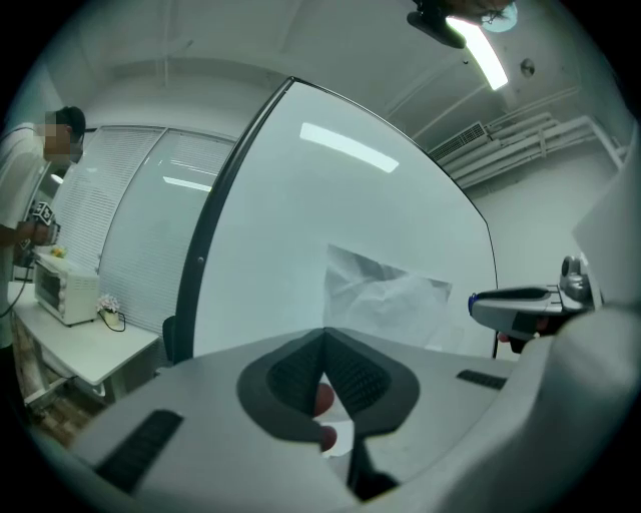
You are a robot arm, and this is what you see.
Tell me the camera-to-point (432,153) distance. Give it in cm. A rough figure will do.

136 cm.

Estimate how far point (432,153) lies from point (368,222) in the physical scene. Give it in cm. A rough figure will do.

208 cm.

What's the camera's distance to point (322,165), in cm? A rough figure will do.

20 cm.

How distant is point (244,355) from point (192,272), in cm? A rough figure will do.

9 cm.

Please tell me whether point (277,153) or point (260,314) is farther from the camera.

Point (277,153).

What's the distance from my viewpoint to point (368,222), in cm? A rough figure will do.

20 cm.

